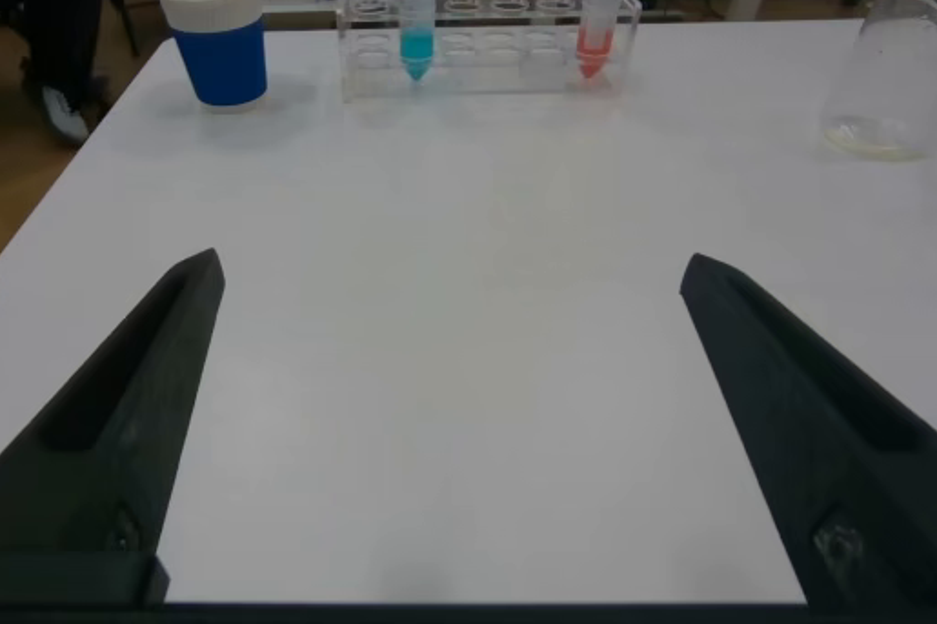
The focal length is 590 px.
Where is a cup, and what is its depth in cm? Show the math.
Location: (221, 66)
Edge pixels: (176, 43), (263, 38)
Span in pixels = sqrt((263 - 176)**2 + (43 - 38)**2) = 87 px
Actual span ~ 6.5 cm
Depth = focal length * actual span / span in pixels = 590 * 6.5 / 87 = 44.1 cm
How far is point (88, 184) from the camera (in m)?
0.407
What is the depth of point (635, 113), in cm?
47.6
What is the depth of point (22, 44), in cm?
254.4
